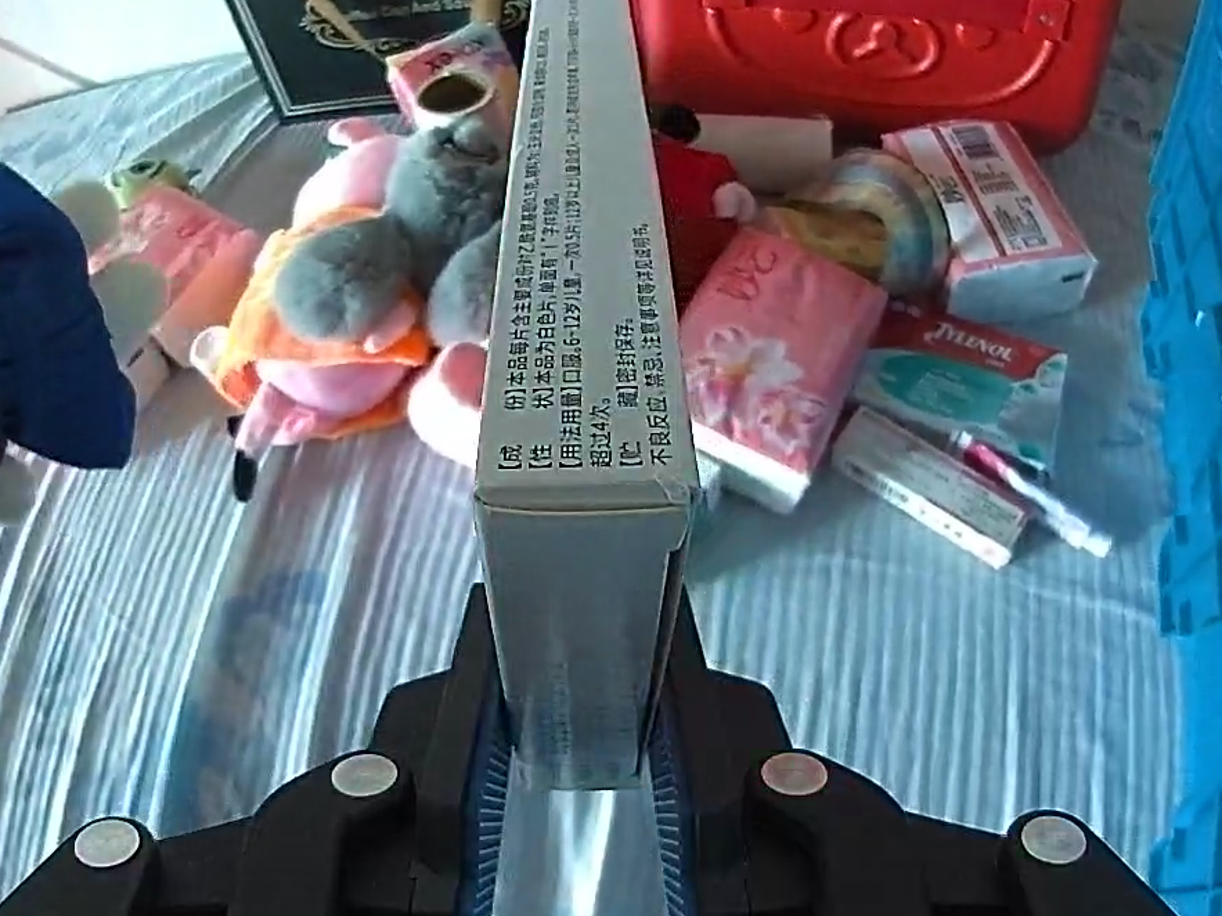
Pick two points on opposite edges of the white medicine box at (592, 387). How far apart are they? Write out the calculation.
Actual span ≈ 1.6 cm
Opposite edges: (486, 387), (684, 387)
Apparent span = 684 − 486 = 198 px
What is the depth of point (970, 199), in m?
0.417
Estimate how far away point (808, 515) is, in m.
0.391
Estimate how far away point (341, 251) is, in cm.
38.5
